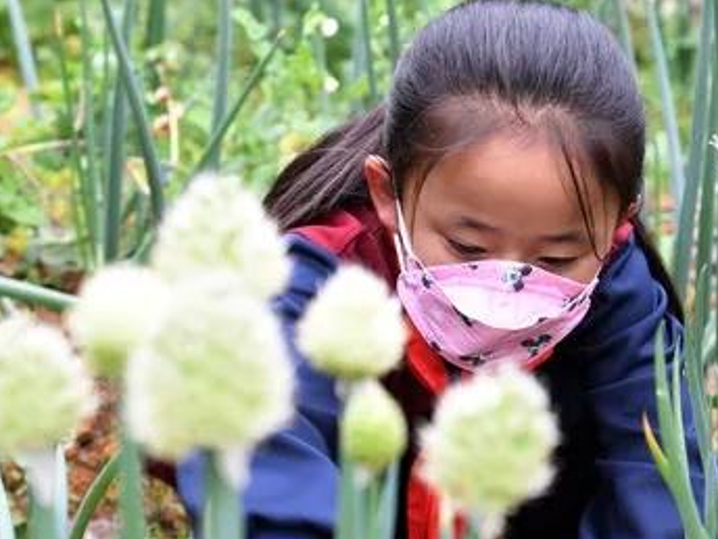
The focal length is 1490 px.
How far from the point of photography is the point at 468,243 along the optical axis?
1.32 meters

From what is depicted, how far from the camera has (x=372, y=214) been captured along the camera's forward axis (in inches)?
61.3

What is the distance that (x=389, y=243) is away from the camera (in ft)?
5.00

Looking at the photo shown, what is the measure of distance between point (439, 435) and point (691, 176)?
1011 mm

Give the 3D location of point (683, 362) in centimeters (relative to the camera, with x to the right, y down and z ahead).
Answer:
(31, 9, 139)

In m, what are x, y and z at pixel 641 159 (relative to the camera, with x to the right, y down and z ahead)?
(0.27, -0.11, 1.41)

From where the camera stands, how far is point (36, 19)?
3.54 metres

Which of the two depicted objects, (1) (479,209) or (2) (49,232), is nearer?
(1) (479,209)

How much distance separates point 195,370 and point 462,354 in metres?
0.87

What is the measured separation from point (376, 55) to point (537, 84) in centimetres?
90

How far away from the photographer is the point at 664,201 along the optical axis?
2.82m

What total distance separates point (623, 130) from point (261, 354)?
0.89m

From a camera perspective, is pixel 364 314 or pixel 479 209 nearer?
pixel 364 314

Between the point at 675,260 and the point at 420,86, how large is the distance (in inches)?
15.0

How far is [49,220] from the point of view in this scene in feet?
7.40

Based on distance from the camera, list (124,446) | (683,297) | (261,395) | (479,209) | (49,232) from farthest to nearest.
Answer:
(49,232), (683,297), (479,209), (124,446), (261,395)

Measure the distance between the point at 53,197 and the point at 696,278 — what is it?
126cm

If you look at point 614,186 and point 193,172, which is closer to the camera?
point 614,186

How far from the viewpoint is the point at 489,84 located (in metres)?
1.37

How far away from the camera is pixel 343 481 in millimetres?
638

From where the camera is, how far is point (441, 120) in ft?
4.49

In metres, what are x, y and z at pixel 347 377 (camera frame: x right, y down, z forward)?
(0.00, 0.04, 0.62)

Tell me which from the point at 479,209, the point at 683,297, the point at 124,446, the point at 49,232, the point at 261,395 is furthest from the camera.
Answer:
the point at 49,232
